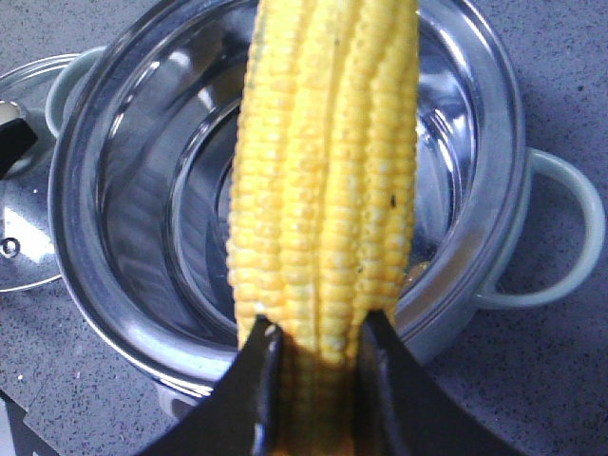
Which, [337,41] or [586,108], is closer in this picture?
[337,41]

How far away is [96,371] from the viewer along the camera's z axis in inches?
14.02

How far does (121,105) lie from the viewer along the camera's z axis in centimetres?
28.5

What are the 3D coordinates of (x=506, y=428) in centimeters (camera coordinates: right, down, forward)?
(11.8, 12.5, 27.8)

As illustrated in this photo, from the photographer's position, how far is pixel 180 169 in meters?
0.33

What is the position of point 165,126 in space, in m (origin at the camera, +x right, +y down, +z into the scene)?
(-0.096, -0.062, 0.317)

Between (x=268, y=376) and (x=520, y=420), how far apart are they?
24.8cm

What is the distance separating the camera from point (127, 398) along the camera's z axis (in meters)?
0.34

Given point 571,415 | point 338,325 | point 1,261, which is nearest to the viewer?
point 338,325

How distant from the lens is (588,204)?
194mm

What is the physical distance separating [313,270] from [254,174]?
2.7 centimetres

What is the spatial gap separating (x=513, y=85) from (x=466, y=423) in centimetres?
17.4

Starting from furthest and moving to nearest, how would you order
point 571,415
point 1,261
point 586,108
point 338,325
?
point 1,261 > point 586,108 > point 571,415 > point 338,325

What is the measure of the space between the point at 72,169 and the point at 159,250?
0.07 metres

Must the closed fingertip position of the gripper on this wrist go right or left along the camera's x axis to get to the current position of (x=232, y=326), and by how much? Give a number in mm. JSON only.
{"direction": "left", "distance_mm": 48}

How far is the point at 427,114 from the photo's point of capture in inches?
11.03

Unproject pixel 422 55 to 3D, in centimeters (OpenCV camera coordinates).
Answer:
(6.2, -8.8, 25.2)

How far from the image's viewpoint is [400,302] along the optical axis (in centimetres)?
19.1

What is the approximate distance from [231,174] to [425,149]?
0.14m

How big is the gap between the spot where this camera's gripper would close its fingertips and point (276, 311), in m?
0.02

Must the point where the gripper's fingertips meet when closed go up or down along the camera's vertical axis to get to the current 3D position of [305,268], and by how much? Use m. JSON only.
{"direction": "up", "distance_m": 0.021}

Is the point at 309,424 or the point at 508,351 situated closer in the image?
the point at 309,424

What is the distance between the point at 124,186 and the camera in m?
0.29

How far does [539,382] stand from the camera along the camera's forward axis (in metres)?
0.28

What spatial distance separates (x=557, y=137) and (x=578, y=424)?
187 mm

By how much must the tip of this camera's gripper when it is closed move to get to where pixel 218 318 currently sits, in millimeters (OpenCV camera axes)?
(-57, 32, 176)
